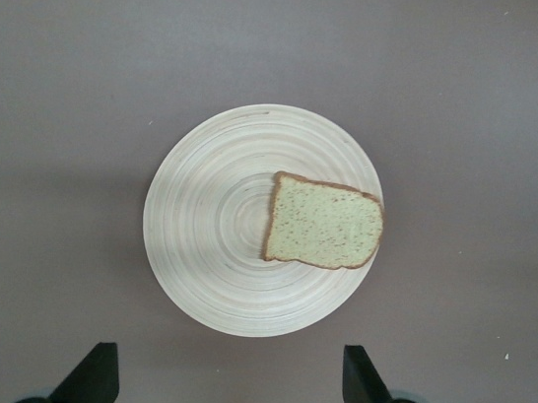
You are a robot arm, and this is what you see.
Any idea how wide the bread at (324, 224) is (centimetres)? Leave out the unit. 13.9
Taking depth into account, what's the distance between the plate at (208, 199) and the bread at (324, 224) (centimetres)? Leave out the unit. 14.7
I'd like the distance from the camera to the plate. Measure in centimetres. Leave out the unit. 47.2
If I'm looking through this camera, how far away is the bread at (324, 224) (centimetres)? Leave out the unit. 47.6
